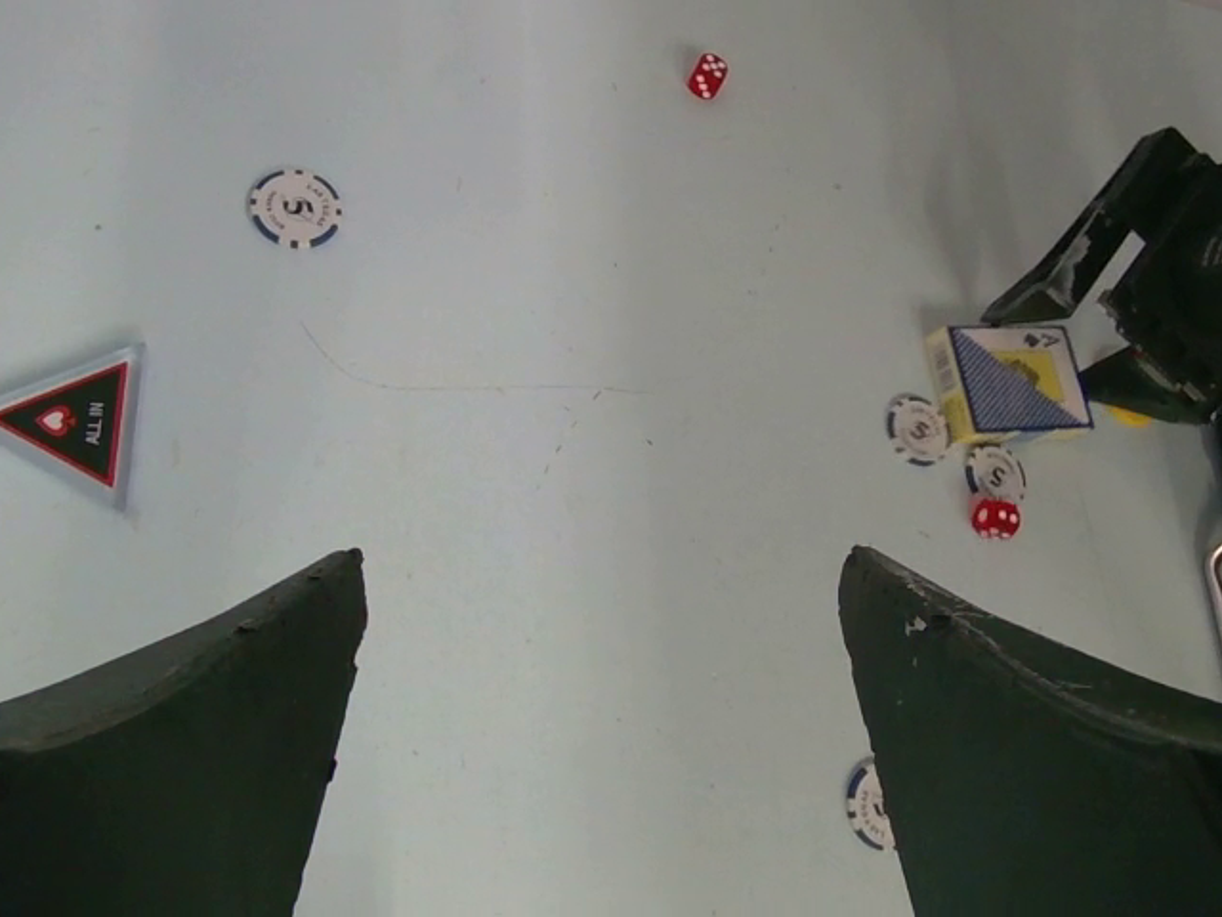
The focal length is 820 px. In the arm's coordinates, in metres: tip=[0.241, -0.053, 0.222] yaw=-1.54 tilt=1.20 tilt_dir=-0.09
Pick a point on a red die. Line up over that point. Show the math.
Red die: at (705, 81)
Going straight down, the gripper lands at: (452, 655)
Error right in the image: about 0.123 m
Error up in the image: about 0.320 m
Image right, in the arm's axes = (cos(yaw), sin(yaw)) = (cos(-1.54), sin(-1.54)) = (0.031, -1.000)
Image up, in the arm's axes = (-sin(yaw), cos(yaw)) = (1.000, 0.031)
Move = error right * image right + error up * image up = 0.123 * (0.031, -1.000) + 0.320 * (1.000, 0.031) = (0.324, -0.113) m
Goal = tip + move = (0.241, -0.053) + (0.324, -0.113) = (0.565, -0.166) m
Length of the move = sqrt(0.324^2 + (-0.113)^2) = 0.343 m
Lined up before the move (within 0.02 m)? 0.343 >= 0.02, so no
